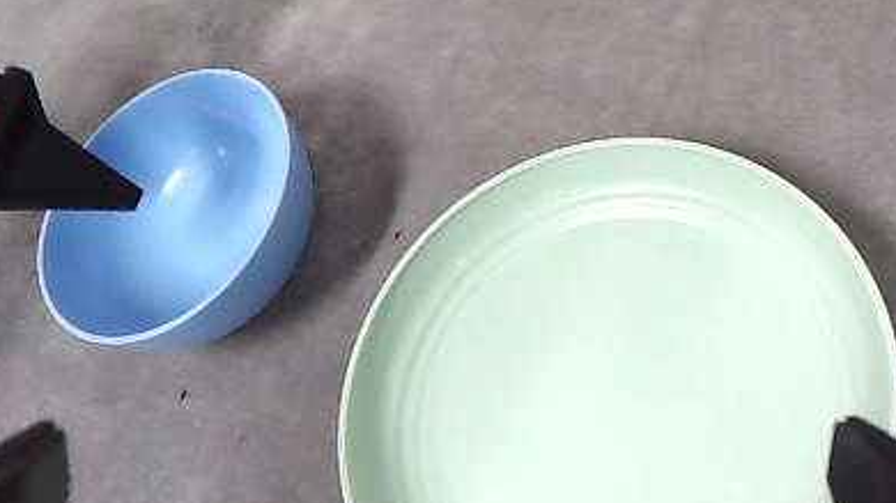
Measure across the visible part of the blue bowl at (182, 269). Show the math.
Real span ~ 12.9 cm
Opposite edges: (114, 343), (257, 82)
Span in pixels = sqrt((257 - 114)**2 + (343 - 82)**2) = 298 px
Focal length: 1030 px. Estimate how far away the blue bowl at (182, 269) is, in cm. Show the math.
Depth = focal length * real span / span in pixels = 1030 * 12.9 / 298 = 44.6 cm
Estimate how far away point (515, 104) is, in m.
0.462
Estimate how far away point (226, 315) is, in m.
0.428
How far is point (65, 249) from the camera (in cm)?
47.6
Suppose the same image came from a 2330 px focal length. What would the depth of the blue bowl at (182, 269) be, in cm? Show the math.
Depth = focal length * real span / span in pixels = 2330 * 12.9 / 298 = 100.9 cm
